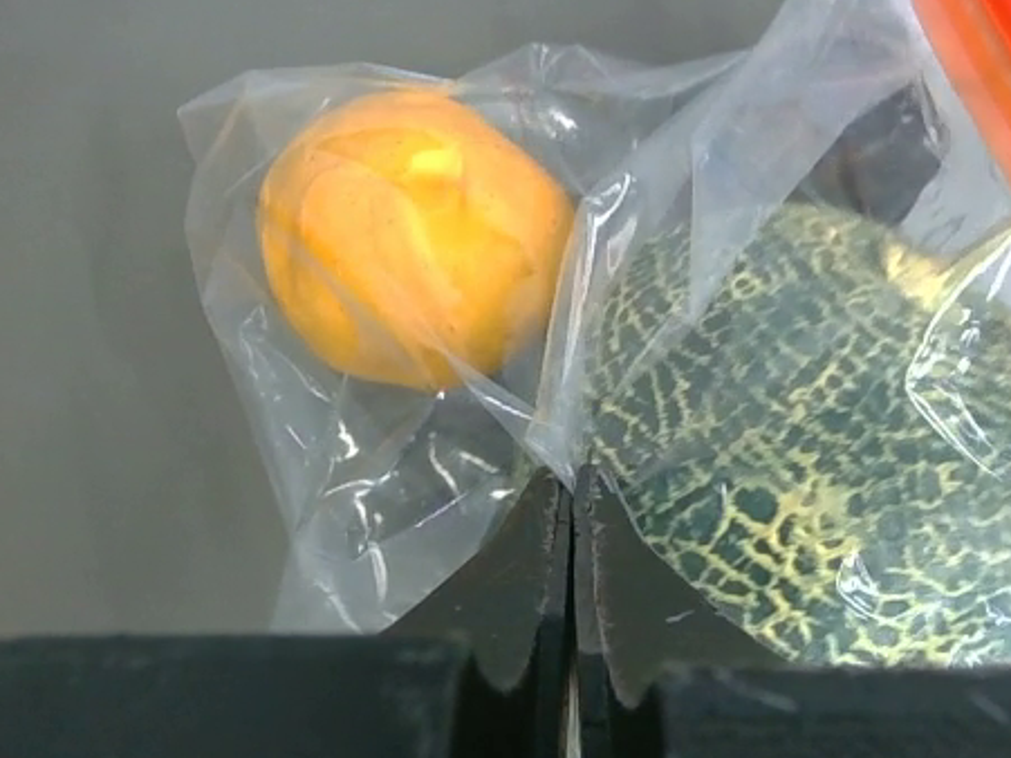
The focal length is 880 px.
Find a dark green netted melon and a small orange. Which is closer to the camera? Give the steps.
Dark green netted melon: pixel (857, 454), depth ≈ 13.5 cm
Small orange: pixel (413, 229), depth ≈ 18.1 cm
Compare the depths: 13.5 < 18.1
Closer: dark green netted melon
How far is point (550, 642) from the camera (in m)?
0.081
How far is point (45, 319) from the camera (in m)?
0.217
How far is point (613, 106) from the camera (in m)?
0.265
